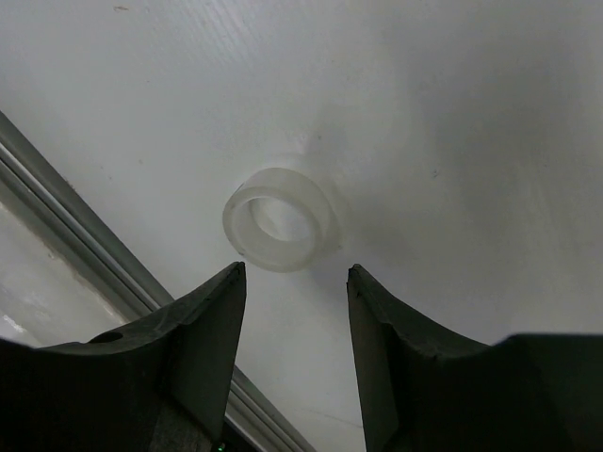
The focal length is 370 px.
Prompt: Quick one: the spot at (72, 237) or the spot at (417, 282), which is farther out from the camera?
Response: the spot at (72, 237)

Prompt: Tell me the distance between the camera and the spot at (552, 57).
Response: 0.12 m

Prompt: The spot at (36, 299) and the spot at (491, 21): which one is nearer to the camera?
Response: the spot at (491, 21)

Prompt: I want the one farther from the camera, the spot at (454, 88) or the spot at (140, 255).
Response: the spot at (140, 255)

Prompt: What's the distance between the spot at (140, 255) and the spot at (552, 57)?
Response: 0.24 m

